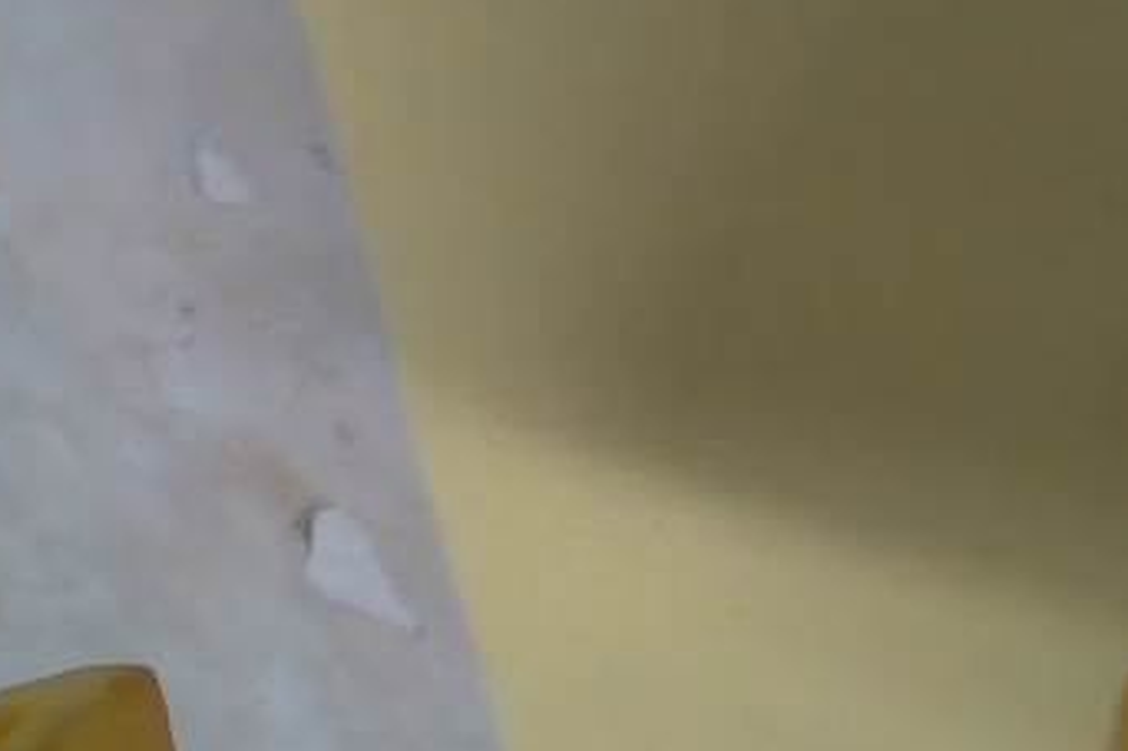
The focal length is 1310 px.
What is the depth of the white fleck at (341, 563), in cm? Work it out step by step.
True span ≈ 1.3 cm
Edges: (310, 509), (373, 618)
Span in pixels = √((373 - 310)² + (618 - 509)²) = 126 px
Distance = focal length × true span / span in pixels = 1310 × 1.3 / 126 = 13.5 cm
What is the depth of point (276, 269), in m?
0.125
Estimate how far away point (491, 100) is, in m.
0.104
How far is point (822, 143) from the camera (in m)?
0.090
